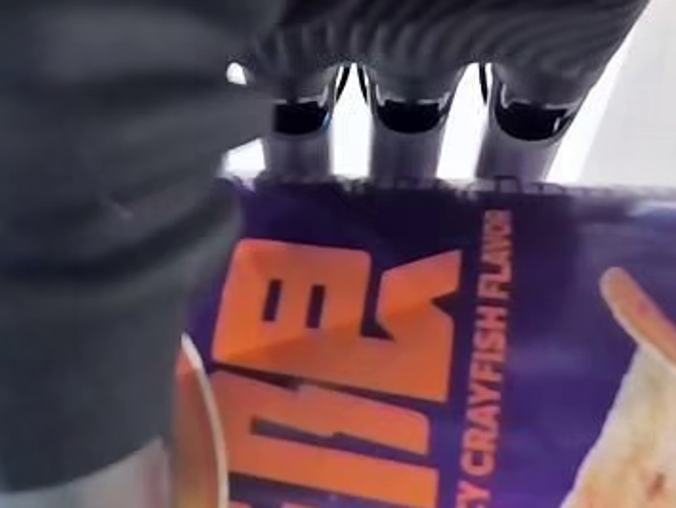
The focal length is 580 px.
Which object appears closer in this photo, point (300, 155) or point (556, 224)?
point (556, 224)

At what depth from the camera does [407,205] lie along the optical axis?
85 mm

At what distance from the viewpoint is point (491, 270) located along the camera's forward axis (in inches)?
3.12

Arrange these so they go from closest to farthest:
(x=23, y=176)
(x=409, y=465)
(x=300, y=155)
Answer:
(x=23, y=176)
(x=409, y=465)
(x=300, y=155)

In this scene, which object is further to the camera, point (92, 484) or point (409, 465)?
point (409, 465)

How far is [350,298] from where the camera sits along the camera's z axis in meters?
0.08

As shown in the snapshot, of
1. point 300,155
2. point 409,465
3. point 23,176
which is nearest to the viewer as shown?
point 23,176

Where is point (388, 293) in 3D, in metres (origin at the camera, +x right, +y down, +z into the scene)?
(0.007, 0.005, 0.079)

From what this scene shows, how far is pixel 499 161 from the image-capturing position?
127 mm

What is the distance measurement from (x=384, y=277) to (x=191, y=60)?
1.65 inches

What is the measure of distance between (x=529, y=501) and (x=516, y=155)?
2.86 inches

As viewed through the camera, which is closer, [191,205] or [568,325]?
[191,205]

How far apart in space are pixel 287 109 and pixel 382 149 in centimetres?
2.4

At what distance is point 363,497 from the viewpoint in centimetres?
7.2

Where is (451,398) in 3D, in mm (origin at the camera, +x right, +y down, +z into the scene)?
(15, 19, 74)

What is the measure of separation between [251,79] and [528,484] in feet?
0.23

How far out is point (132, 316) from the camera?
0.158 feet

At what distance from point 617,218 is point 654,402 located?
2.5 cm

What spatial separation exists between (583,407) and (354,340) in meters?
0.03

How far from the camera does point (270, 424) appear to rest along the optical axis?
74 mm

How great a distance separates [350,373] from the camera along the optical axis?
0.247 ft

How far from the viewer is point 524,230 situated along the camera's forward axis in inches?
3.22

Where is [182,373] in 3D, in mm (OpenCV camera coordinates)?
(-21, 16, 76)
